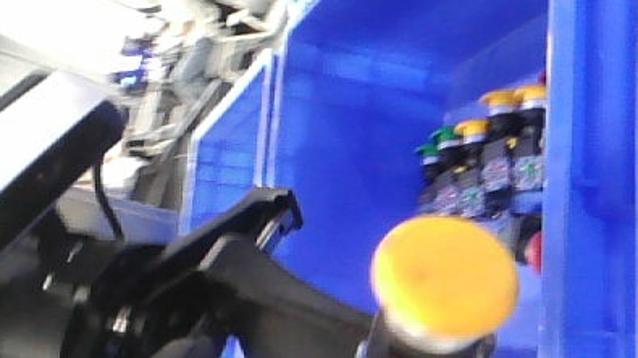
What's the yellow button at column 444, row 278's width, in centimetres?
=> 3.6
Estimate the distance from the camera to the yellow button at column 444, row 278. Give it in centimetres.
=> 18.9
